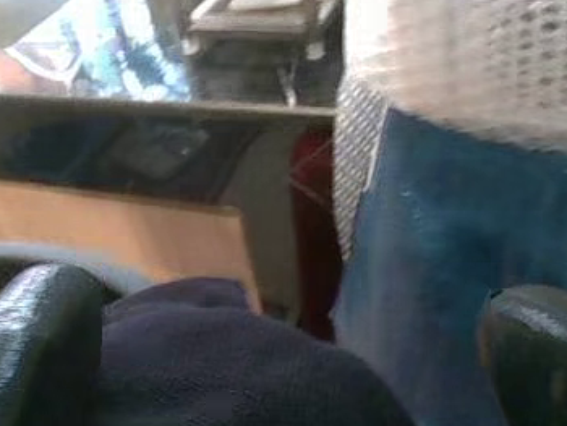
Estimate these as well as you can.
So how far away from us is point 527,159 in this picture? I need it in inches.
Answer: 10.5
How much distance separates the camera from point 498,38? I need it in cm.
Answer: 23.5
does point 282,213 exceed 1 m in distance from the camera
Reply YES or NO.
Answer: NO
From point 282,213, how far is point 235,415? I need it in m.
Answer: 0.399
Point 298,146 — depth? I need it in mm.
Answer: 444
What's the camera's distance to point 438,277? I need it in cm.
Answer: 34.9
